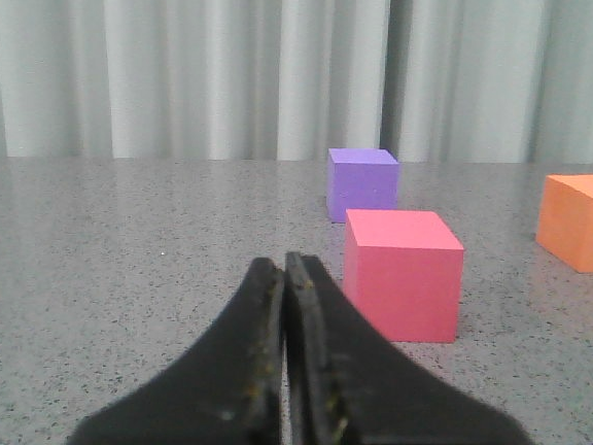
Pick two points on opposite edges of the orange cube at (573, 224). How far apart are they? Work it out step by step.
Actual size ≈ 7.6 cm
Edges: (573, 175), (573, 269)
Apparent size = 269 − 175 = 94 px
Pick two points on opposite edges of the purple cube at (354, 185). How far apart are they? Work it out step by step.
Actual size ≈ 6.5 cm
Edges: (327, 185), (397, 185)
Apparent size = 397 − 327 = 70 px
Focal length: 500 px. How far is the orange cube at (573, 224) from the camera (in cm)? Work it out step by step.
Depth = focal length × actual size / apparent size = 500 × 7.6 / 94 = 40.4 cm
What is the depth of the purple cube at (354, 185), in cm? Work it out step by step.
Depth = focal length × actual size / apparent size = 500 × 6.5 / 70 = 46.4 cm
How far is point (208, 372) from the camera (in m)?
0.070
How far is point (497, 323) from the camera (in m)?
0.319
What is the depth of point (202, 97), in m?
0.700
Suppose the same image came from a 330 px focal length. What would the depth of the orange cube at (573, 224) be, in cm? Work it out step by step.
Depth = focal length × actual size / apparent size = 330 × 7.6 / 94 = 26.7 cm
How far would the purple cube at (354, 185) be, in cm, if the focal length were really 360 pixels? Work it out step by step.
Depth = focal length × actual size / apparent size = 360 × 6.5 / 70 = 33.4 cm
